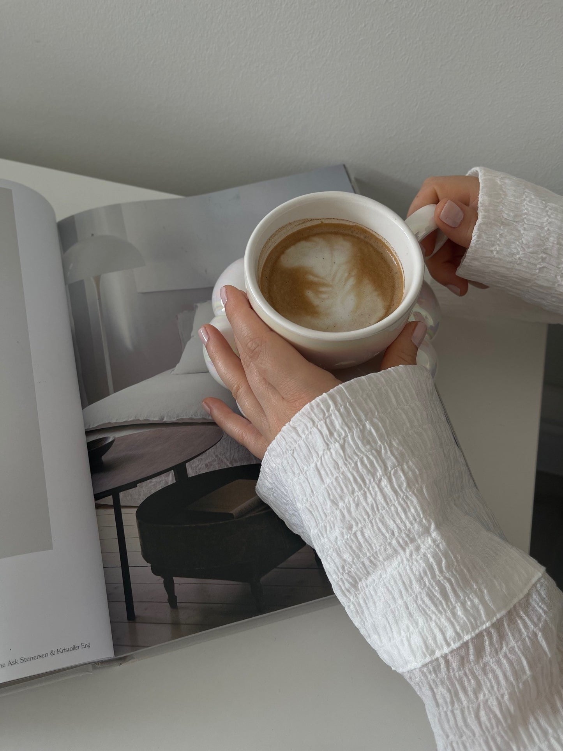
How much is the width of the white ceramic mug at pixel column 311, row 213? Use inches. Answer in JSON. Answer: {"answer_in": 4.7}
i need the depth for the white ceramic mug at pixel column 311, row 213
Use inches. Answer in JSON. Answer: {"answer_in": 14.3}
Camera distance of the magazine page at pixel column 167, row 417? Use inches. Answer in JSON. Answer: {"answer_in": 16.4}
